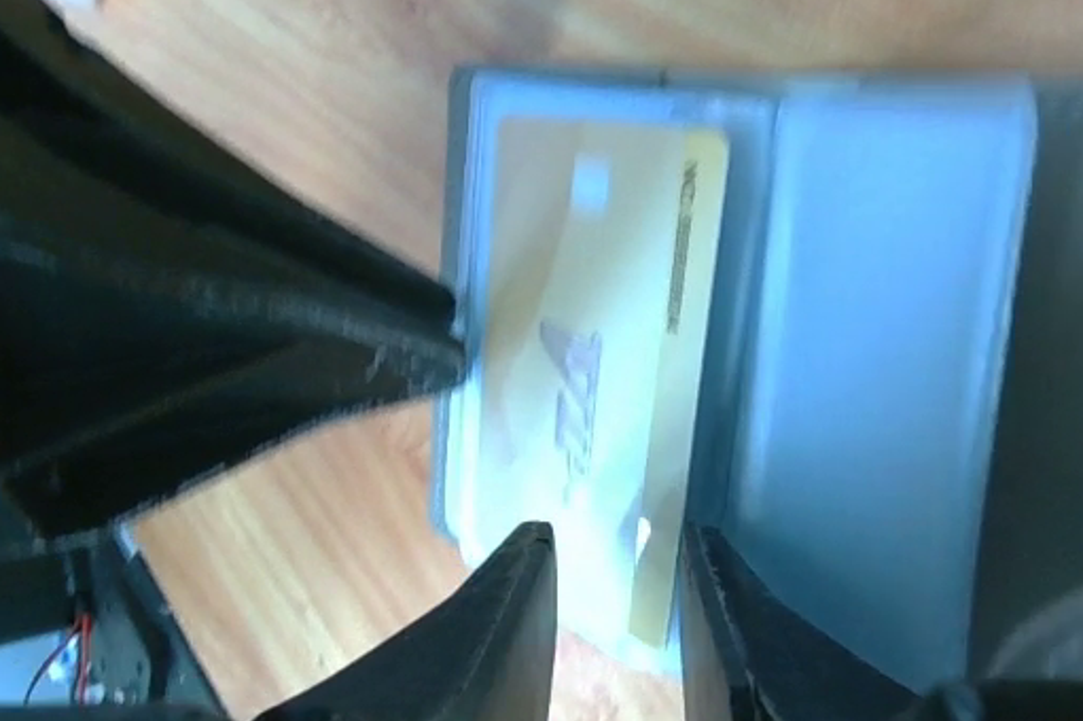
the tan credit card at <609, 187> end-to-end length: 8.9 cm
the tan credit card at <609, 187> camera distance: 14.7 cm
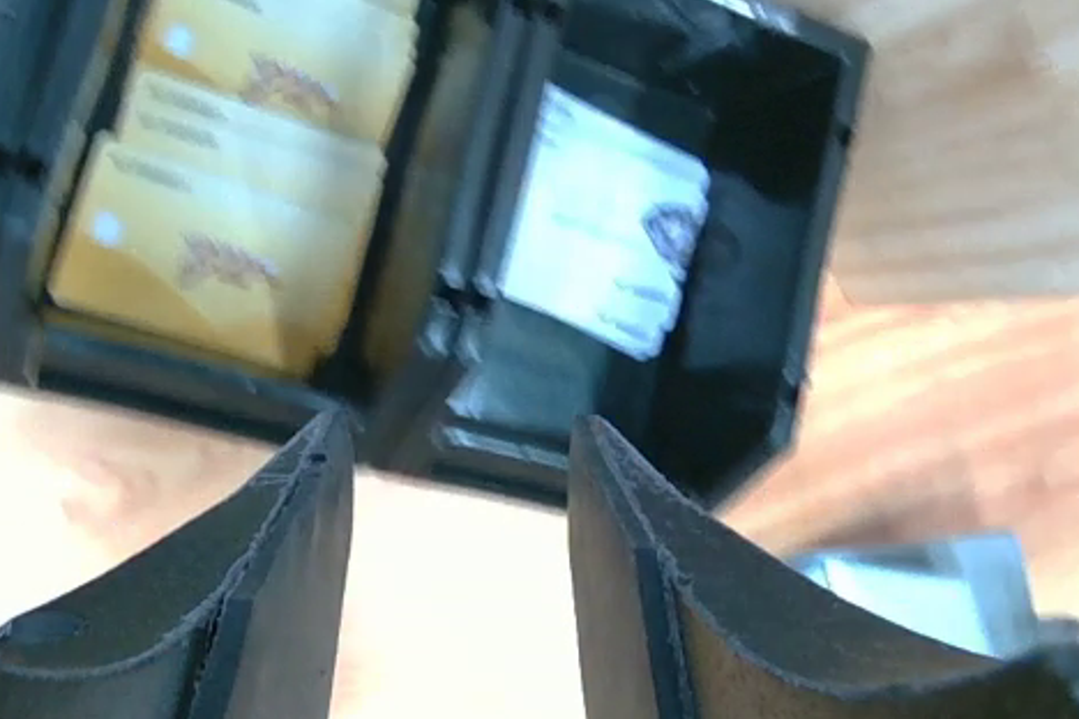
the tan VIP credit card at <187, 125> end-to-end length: 8.7 cm
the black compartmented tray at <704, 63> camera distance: 36.1 cm
